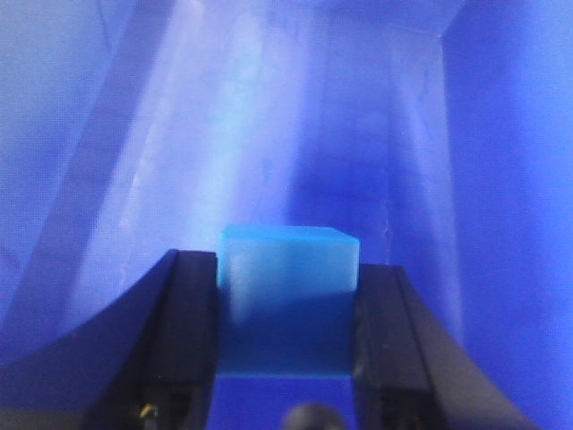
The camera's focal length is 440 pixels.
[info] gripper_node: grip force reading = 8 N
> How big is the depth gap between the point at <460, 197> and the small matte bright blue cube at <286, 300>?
26.6 cm
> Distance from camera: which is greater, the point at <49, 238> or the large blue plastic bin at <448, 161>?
the large blue plastic bin at <448, 161>
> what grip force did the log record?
the log recorded a grip force of 8 N.
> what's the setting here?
inside a blue container
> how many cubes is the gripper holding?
the gripper is holding one cube.
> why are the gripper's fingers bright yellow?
they aren't yellow, the gripper's fingers are black.
